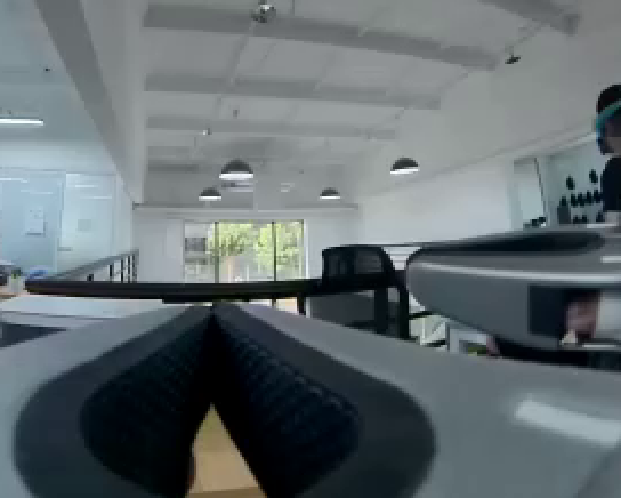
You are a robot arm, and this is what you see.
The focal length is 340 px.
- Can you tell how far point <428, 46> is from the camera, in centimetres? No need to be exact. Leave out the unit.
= 441
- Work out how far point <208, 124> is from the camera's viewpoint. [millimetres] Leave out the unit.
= 5323
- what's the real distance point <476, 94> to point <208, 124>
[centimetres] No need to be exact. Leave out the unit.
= 476
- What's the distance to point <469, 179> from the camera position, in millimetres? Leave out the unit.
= 6316
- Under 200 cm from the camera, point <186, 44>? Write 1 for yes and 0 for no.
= 0
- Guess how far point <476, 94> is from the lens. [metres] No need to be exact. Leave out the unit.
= 5.71
